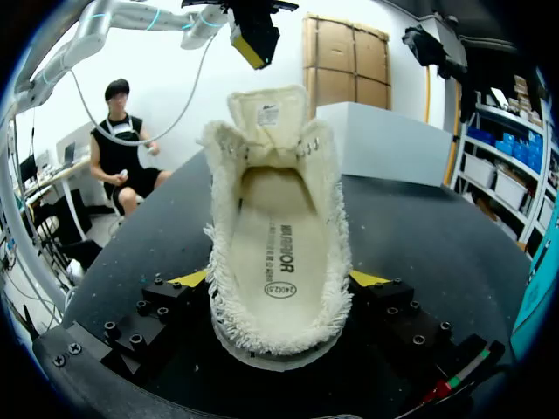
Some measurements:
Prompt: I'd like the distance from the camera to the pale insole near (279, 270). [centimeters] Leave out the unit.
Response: 11.0

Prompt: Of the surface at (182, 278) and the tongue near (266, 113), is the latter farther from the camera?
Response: yes

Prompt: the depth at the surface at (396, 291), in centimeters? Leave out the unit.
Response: 6.3

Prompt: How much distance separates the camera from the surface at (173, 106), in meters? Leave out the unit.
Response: 1.245

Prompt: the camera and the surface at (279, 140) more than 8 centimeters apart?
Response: yes

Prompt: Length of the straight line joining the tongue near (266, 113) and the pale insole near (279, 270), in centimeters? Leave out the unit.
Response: 15.5

